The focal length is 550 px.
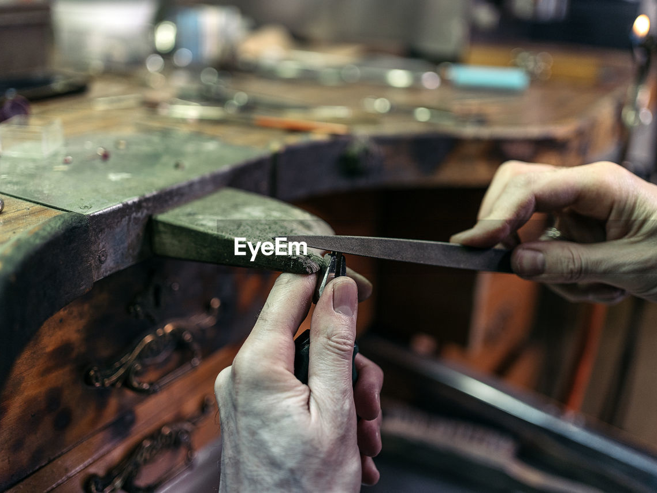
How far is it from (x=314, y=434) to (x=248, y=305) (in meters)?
0.40

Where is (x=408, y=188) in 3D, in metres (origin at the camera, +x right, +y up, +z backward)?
(0.21, 0.15, -1.41)

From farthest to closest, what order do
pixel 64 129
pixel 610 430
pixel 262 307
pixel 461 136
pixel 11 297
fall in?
pixel 610 430, pixel 461 136, pixel 64 129, pixel 262 307, pixel 11 297

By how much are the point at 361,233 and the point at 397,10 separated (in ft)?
2.90

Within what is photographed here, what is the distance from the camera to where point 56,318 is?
55 centimetres

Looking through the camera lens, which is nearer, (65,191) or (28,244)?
(28,244)

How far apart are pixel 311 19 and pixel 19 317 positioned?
6.05 ft

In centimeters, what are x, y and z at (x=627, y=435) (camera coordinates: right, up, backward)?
(82, -52, -151)

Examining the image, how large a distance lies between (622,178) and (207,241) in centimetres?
48

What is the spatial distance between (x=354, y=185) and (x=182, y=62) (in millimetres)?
852

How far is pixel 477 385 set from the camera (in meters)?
1.41

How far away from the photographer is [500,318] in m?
1.60

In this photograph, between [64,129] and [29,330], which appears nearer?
[29,330]

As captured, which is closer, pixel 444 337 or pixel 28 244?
pixel 28 244

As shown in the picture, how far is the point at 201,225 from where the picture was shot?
557 mm

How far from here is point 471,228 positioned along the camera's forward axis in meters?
0.68

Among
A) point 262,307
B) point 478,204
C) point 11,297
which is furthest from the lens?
point 478,204

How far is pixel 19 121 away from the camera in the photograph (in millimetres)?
729

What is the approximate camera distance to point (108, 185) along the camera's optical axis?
1.93ft

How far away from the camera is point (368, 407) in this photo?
553 mm

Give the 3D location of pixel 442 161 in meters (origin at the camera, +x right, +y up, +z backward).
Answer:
(0.21, 0.16, -1.01)

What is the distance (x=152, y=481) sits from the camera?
28.8 inches

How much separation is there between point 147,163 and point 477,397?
1.04m
